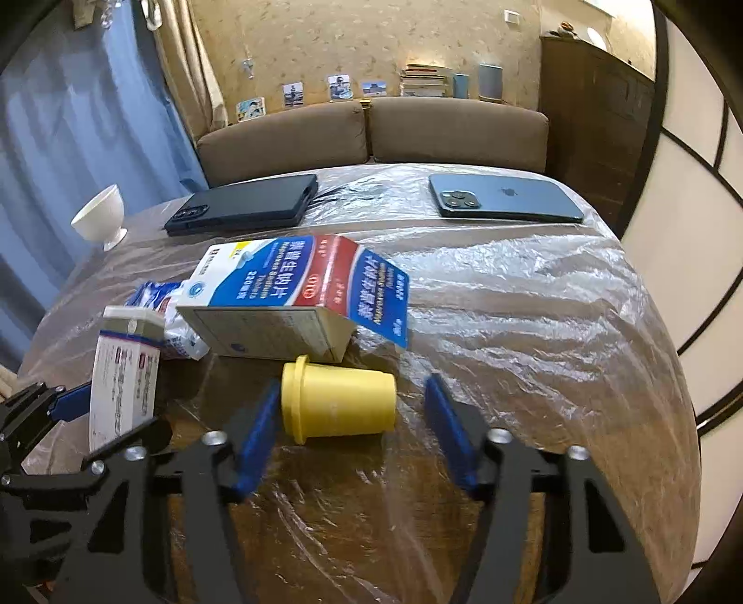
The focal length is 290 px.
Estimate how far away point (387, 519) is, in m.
0.087
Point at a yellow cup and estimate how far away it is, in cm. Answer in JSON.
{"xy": [323, 399], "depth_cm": 9.4}
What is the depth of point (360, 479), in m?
0.099
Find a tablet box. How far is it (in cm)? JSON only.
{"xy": [284, 298], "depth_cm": 10.4}
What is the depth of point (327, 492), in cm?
9.6
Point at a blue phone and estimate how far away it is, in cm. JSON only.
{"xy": [463, 196], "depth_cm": 20.3}
